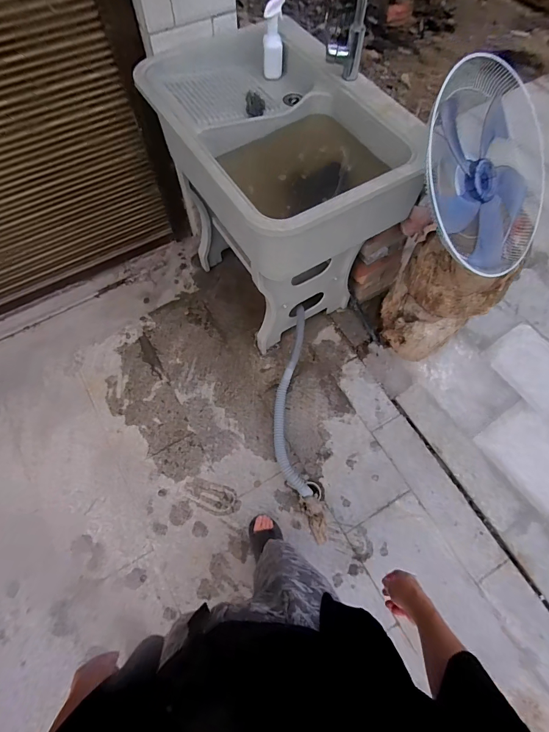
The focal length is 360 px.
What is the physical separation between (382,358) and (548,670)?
109.0cm

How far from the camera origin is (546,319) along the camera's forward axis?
1573mm

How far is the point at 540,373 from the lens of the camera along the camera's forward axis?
58.37 inches

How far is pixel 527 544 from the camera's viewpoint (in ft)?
3.991

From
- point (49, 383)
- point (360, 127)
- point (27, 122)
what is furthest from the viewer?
point (49, 383)

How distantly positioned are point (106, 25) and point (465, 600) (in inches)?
77.93

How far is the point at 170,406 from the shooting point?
139.4 centimetres

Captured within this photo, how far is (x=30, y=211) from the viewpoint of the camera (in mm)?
1336

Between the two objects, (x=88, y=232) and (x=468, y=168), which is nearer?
(x=468, y=168)

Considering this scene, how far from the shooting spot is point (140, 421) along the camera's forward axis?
1362 mm

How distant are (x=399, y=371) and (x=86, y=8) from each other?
1.458 m

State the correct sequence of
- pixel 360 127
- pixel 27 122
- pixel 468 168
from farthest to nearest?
pixel 27 122 > pixel 360 127 > pixel 468 168

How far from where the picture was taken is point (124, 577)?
1.167m

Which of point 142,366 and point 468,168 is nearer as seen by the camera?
point 468,168

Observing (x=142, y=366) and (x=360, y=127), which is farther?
(x=142, y=366)

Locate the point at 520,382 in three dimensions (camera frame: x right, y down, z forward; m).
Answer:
(1.039, 0.068, 1.524)

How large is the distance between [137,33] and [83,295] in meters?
0.924

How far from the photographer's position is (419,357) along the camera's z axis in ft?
4.750

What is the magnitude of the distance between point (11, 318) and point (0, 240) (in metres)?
0.302

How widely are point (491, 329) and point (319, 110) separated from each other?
1120 millimetres

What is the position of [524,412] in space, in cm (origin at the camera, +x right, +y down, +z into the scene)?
(98.3, 18.3, 141.3)

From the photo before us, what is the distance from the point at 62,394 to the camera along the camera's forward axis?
1.365 meters

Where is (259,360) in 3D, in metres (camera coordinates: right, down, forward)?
(-0.061, -0.021, 1.470)
